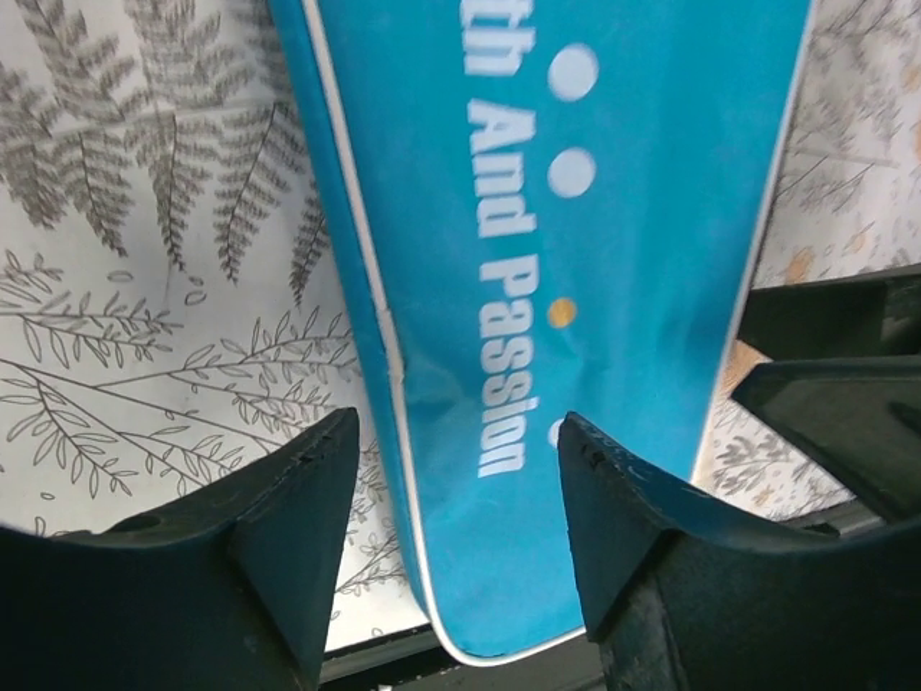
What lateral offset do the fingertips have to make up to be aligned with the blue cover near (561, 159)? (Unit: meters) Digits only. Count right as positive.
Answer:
0.027
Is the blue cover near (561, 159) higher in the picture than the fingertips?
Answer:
yes
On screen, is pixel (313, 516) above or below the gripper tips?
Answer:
below
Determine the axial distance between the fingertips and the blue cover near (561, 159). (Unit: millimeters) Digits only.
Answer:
49
